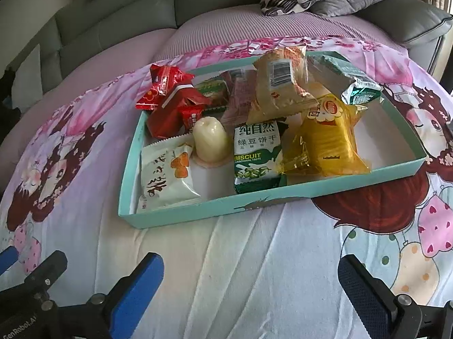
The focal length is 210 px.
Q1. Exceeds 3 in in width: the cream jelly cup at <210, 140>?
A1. No

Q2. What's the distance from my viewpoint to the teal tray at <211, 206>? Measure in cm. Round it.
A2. 16 cm

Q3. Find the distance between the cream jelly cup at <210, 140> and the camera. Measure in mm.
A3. 184 mm

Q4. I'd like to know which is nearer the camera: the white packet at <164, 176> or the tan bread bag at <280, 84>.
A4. The tan bread bag

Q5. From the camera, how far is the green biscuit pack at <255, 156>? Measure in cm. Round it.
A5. 17 cm

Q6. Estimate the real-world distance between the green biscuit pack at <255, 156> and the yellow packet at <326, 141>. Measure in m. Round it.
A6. 0.06 m

